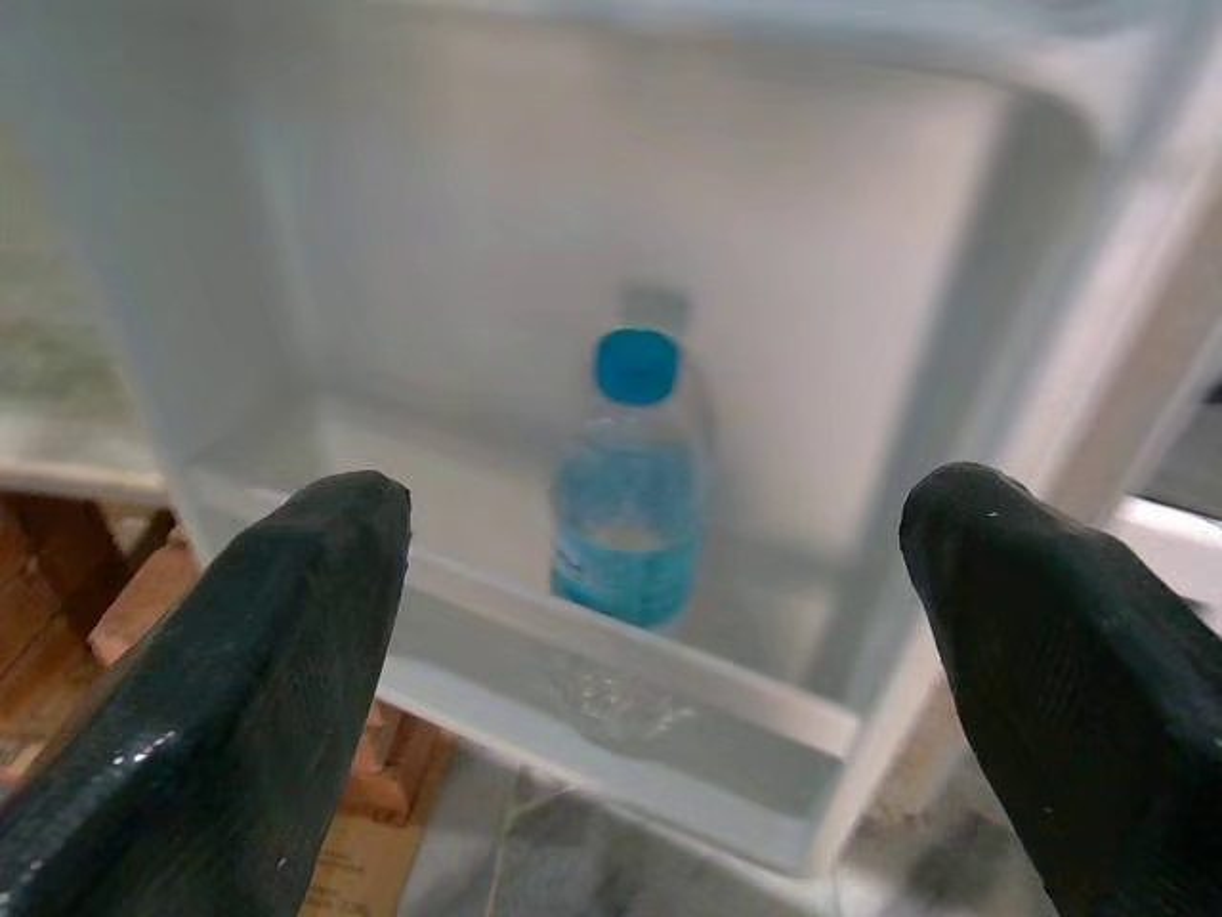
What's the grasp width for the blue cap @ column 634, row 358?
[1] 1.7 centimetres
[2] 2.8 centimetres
2

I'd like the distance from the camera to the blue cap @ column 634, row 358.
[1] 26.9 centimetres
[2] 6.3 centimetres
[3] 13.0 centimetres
1

